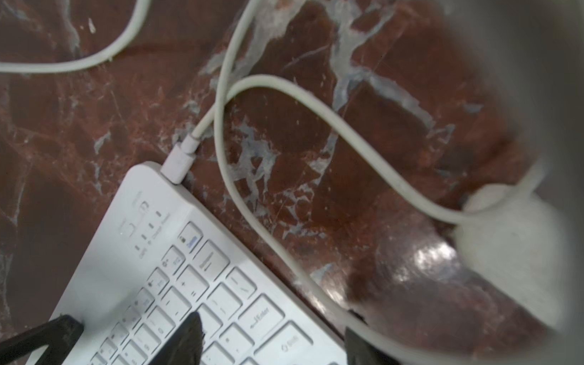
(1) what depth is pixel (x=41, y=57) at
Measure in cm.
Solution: about 11.0 cm
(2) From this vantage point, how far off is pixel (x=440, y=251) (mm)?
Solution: about 97 mm
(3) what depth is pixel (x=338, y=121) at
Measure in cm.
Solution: about 9.2 cm
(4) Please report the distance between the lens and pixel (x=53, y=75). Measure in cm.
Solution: about 11.1 cm
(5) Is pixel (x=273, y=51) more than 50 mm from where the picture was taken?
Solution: yep
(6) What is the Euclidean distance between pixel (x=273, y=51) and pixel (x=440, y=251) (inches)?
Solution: about 3.8 in
